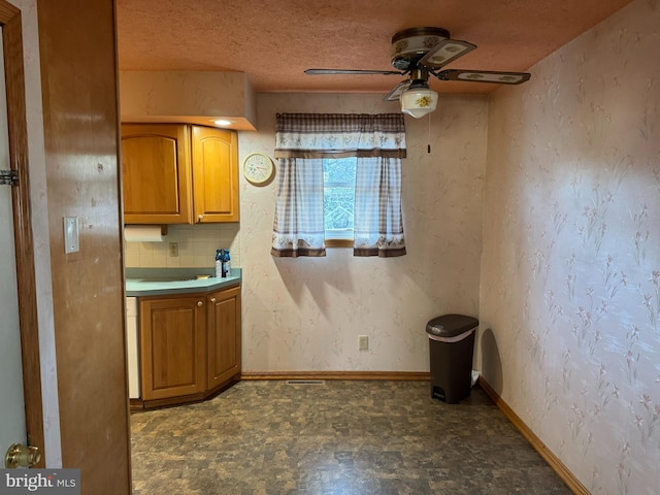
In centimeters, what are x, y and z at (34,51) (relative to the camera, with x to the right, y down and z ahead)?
(-81, -54, 110)

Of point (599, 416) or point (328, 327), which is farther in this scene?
point (328, 327)

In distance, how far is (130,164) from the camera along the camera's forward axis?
298 cm

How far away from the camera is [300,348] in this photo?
11.6 ft

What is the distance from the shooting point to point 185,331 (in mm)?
2990

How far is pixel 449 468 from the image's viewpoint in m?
2.31

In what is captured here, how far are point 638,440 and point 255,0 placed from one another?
8.26 feet

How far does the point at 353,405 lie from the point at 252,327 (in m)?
1.09

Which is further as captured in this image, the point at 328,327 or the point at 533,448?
the point at 328,327

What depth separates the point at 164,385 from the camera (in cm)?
298

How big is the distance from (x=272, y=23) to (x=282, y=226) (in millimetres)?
1606

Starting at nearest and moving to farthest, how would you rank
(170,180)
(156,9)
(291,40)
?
(156,9) < (291,40) < (170,180)

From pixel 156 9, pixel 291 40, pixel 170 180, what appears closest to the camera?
pixel 156 9

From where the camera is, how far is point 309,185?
10.9 feet

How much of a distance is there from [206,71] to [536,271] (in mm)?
2550

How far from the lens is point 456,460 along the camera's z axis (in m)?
2.39

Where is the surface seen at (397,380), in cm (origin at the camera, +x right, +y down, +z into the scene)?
(59, 116, 352)

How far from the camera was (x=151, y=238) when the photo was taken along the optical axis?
10.5ft

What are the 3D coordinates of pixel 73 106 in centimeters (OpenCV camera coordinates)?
(-83, -46, 130)

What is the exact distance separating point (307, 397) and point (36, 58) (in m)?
2.77

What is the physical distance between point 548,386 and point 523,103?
6.01 ft

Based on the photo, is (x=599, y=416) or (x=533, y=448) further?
(x=533, y=448)

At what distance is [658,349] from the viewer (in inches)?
63.7
